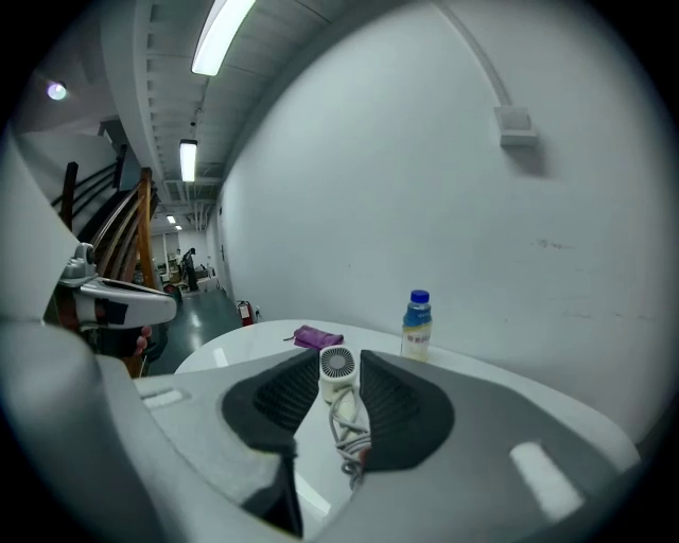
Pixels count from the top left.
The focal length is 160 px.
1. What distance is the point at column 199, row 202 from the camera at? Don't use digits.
Three hundred fourteen centimetres
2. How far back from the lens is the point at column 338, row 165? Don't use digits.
Fifty-nine centimetres
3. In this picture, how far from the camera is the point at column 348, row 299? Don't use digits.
Sixty-six centimetres
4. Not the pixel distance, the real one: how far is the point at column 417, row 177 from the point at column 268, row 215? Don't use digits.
One hundred three centimetres
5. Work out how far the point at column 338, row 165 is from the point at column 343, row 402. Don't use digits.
Seventy-six centimetres
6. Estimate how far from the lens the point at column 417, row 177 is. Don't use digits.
Forty centimetres
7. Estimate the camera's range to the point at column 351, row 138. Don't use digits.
Fifty-two centimetres
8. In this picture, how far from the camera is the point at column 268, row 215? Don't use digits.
One hundred nine centimetres
